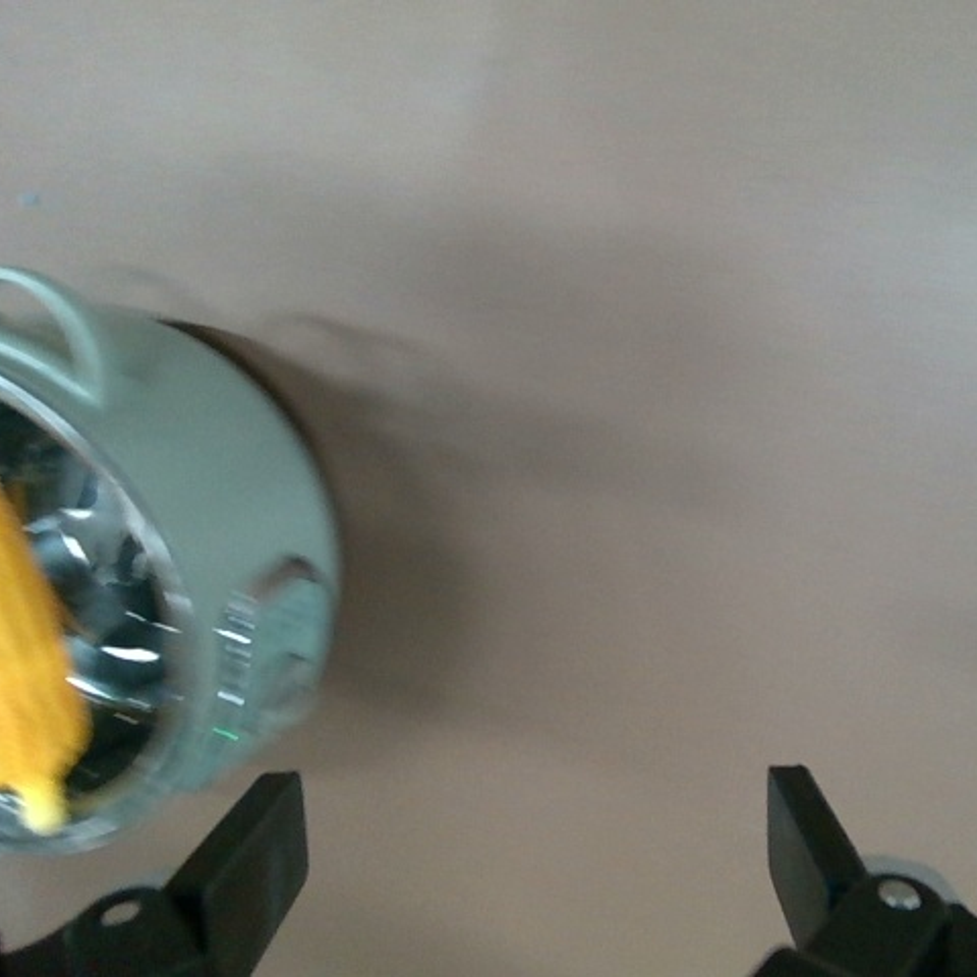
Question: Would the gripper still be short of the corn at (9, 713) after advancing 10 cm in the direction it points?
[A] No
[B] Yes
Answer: B

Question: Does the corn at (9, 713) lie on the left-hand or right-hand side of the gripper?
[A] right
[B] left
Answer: B

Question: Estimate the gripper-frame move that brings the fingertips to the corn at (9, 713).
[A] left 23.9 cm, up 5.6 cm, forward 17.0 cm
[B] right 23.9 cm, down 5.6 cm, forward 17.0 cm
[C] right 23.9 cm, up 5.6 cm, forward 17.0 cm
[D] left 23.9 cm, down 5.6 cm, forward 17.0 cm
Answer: D

